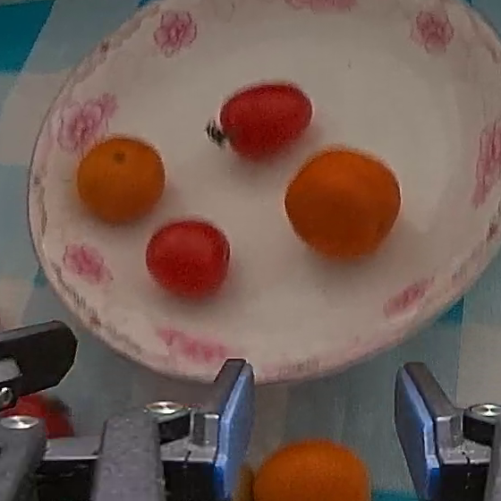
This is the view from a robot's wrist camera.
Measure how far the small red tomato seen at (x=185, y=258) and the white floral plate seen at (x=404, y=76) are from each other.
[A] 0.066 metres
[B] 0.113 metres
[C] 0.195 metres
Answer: [B]
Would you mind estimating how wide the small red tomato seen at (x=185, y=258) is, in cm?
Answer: 2.9 centimetres
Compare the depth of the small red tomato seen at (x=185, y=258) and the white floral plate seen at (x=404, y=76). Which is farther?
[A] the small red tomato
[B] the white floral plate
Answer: [B]
